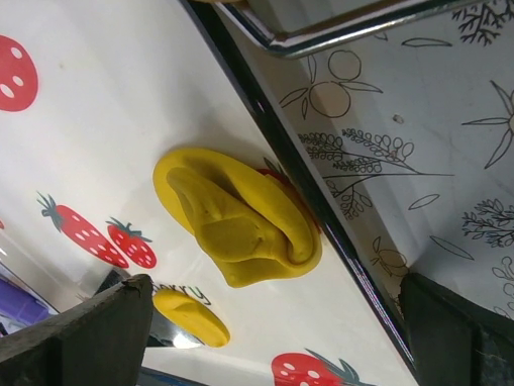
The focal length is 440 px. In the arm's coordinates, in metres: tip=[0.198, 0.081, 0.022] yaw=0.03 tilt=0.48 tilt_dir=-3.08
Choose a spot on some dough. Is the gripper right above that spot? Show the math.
Dough: at (240, 217)
Going straight down, the gripper lands at: (277, 278)
Error right in the picture ≈ -0.013 m
Error up in the picture ≈ 0.025 m
Picture right, in the arm's axes = (cos(yaw), sin(yaw)) = (cos(0.03), sin(0.03)) = (1.000, 0.030)
Picture up, in the arm's axes = (-sin(yaw), cos(yaw)) = (-0.030, 1.000)
Move = error right * picture right + error up * picture up = -0.013 * (1.000, 0.030) + 0.025 * (-0.030, 1.000) = (-0.014, 0.025) m
Goal = tip + move = (0.198, 0.081) + (-0.014, 0.025) = (0.184, 0.106) m
Distance to move = sqrt((-0.014)^2 + 0.025^2) = 0.029 m
Lined up (within 0.02 m)? 0.029 >= 0.02, so no
